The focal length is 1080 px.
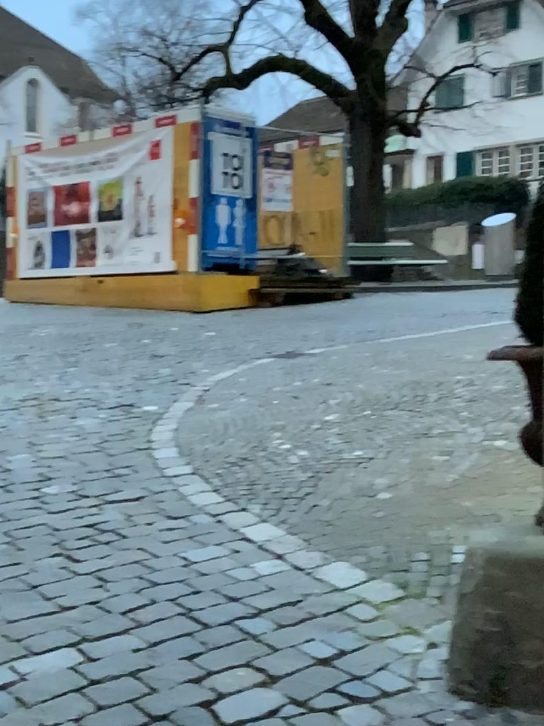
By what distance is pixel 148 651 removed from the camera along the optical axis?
3372 mm

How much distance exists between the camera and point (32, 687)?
306 cm

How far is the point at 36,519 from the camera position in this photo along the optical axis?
15.4ft

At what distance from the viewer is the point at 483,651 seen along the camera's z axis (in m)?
3.17

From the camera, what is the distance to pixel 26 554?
4.23 m

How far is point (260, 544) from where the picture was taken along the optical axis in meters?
4.50

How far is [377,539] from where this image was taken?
4506mm

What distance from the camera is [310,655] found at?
341 centimetres
